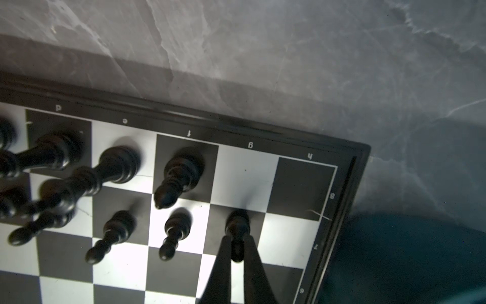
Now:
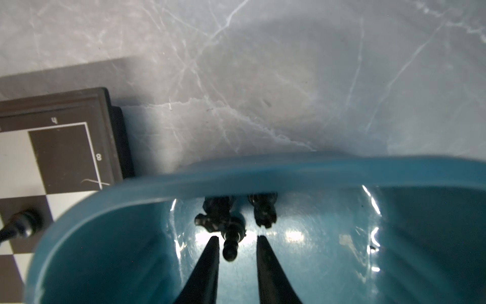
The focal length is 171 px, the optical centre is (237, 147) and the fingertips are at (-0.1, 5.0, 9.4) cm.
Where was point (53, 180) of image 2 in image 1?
[278, 203]
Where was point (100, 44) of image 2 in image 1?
[340, 90]
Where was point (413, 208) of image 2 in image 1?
out of view
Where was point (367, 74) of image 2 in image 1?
out of view
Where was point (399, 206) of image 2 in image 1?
out of view
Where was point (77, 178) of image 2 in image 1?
[302, 207]
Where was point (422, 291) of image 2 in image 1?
out of view
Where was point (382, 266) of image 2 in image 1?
out of view
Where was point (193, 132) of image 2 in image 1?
[379, 185]
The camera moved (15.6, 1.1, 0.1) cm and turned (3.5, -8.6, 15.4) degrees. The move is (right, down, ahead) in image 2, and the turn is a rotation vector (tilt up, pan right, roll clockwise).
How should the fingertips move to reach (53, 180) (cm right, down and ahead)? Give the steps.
Same point in image 1: (278, 203)
Lens distortion: small
Without the rotation = (278, 203) rotated by (-3.5, 8.6, -15.4) degrees = (324, 201)
Shift in x = 324 − 53 = 271 px
Pixels from centre = 324 − 237 = 87 px
Depth = (focal length × move right − pixels from centre × move ahead) / shift = (171 × 15.6 − 87 × 0.1) / 271 = (2667.6 − 8.7) / 271 = 2658.9 / 271 = 9.8 cm
Right of the camera = (x − centre x) × depth / focal length = (53 − 237) × 9.8 / 171 = -10.5 cm
Down from the camera = (y − centre y) × depth / focal length = (180 − 147) × 9.8 / 171 = 1.9 cm
From the fingertips = (right, down, depth) − fingertips = (-10.5, 1.9, 9.8) − (-0.1, 5.0, 9.4) = (-10.4, -3.1, 0.4) cm
Between the fingers? no
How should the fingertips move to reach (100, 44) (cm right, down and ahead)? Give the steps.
Same point in image 1: (340, 90)
Lens distortion: small
Without the rotation = (340, 90) rotated by (-3.5, 8.6, -15.4) degrees = (355, 66)
Shift in x = 355 − 100 = 255 px
Pixels from centre = 355 − 237 = 118 px
Depth = (focal length × move right − pixels from centre × move ahead) / shift = (171 × 15.6 − 118 × 0.1) / 255 = (2667.6 − 11.8) / 255 = 2655.8 / 255 = 10.4 cm
Right of the camera ≈ -8.3 cm
Down from the camera ≈ -5.9 cm
From the fingertips = (right, down, depth) − fingertips = (-8.3, -5.9, 10.4) − (-0.1, 5.0, 9.4) = (-8.2, -10.9, 1.0) cm
Between the fingers? no
